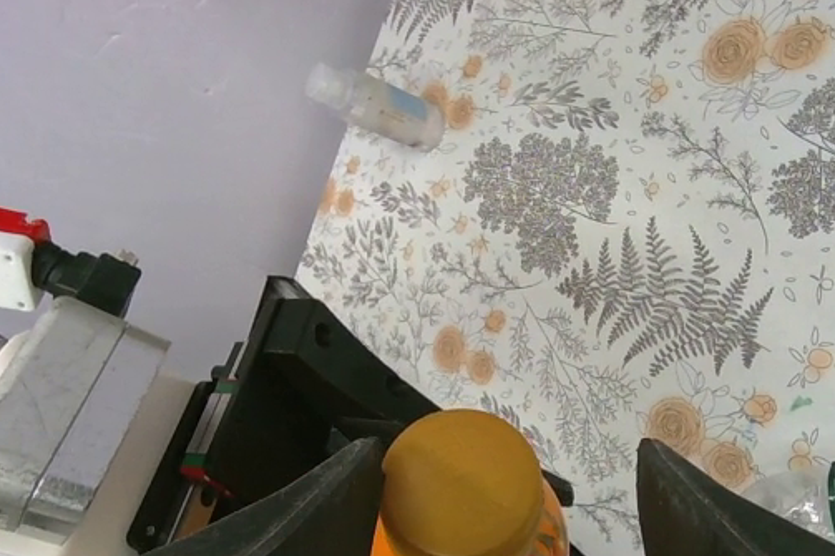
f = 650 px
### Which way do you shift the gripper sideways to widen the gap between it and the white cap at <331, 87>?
right

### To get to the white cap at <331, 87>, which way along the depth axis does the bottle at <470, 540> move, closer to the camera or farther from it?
farther

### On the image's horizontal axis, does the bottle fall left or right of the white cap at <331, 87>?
right

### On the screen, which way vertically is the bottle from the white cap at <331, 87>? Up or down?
down

